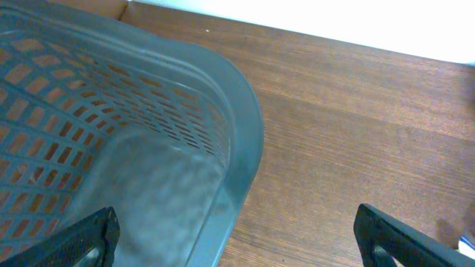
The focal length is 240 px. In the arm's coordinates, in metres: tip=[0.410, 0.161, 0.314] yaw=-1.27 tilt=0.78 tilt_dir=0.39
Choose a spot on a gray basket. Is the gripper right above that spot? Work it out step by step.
Gray basket: at (132, 130)
Where the gripper would land: (254, 215)
Error right in the picture ≈ -0.210 m
Error up in the picture ≈ 0.139 m
Picture right, in the arm's axes = (cos(yaw), sin(yaw)) = (cos(-1.27), sin(-1.27)) = (0.296, -0.955)
Picture up, in the arm's axes = (-sin(yaw), cos(yaw)) = (0.955, 0.296)
Move = error right · picture right + error up · picture up = -0.210 · (0.296, -0.955) + 0.139 · (0.955, 0.296) = (0.071, 0.242) m
Target = tip + move = (0.410, 0.161) + (0.071, 0.242) = (0.481, 0.403) m
Distance to move = √(0.071² + 0.242²) = 0.252 m
Lined up (within 0.02 m)? 0.252 ≥ 0.02, so no
